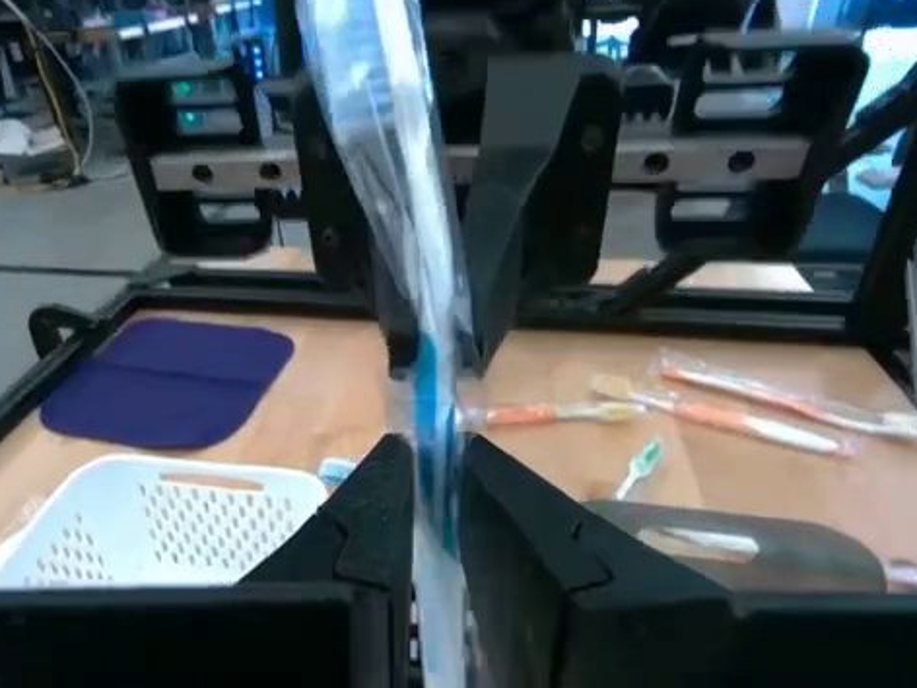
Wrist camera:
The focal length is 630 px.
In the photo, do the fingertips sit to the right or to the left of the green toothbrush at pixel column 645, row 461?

Left.

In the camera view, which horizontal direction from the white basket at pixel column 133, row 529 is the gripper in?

Right.

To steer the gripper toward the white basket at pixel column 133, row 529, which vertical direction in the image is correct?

Down.

